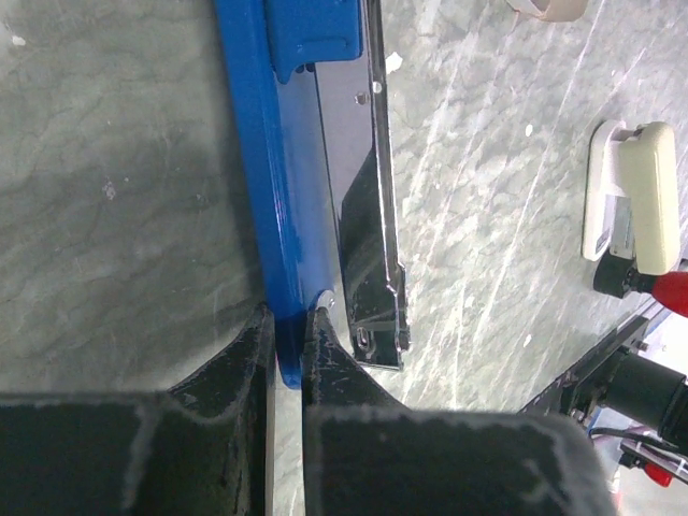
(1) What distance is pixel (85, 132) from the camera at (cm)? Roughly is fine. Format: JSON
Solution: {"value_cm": 10}
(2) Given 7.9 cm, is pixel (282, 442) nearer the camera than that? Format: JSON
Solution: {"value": false}
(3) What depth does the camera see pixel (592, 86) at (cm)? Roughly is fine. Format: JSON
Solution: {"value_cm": 28}
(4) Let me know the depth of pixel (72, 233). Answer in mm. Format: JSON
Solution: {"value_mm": 108}
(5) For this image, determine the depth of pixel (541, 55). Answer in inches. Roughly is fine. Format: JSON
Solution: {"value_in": 9}
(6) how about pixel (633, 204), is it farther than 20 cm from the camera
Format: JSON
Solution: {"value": true}
